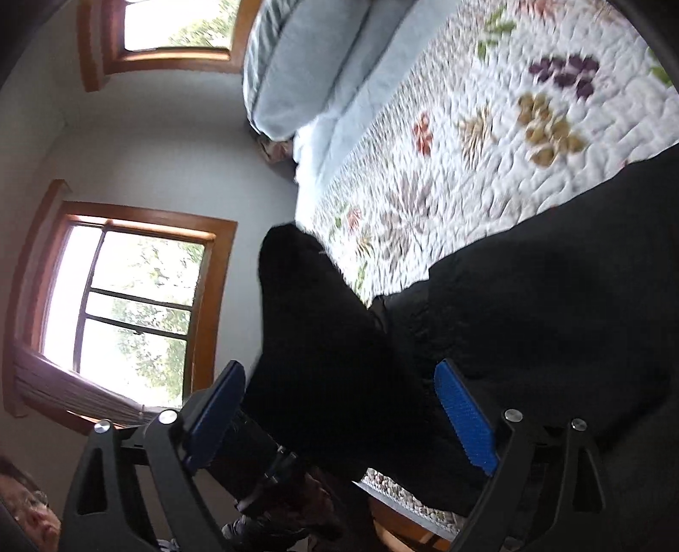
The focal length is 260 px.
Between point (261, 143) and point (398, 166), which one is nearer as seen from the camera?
point (398, 166)

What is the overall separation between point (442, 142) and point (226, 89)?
2195 mm

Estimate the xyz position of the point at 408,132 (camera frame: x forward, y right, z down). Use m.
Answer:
(0.439, 0.131, -0.276)

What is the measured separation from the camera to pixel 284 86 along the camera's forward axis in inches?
28.15

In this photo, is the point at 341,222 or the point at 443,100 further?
the point at 341,222

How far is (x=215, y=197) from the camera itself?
1765 millimetres

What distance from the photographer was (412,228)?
0.38m

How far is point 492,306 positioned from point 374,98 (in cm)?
71.1

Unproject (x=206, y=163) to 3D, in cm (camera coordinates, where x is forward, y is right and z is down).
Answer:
(179.4, -106.6, -92.0)

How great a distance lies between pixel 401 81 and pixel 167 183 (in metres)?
1.85

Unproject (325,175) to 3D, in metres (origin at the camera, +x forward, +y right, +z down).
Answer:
(0.955, -0.053, -0.384)

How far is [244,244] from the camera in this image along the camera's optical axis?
1.78 m

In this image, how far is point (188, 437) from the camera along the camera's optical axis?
5.9cm

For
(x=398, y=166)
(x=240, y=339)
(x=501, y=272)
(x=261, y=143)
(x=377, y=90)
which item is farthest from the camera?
(x=261, y=143)

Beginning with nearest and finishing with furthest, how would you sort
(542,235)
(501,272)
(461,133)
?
(542,235), (501,272), (461,133)

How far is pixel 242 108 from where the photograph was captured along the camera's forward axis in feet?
6.11

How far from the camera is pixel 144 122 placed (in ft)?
5.15

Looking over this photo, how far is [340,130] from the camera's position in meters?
0.88

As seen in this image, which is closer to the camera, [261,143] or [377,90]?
[377,90]

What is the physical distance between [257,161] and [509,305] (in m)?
2.25

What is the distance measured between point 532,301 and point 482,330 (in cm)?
4.3

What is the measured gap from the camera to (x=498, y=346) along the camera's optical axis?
0.471ft

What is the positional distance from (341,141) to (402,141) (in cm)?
45.8
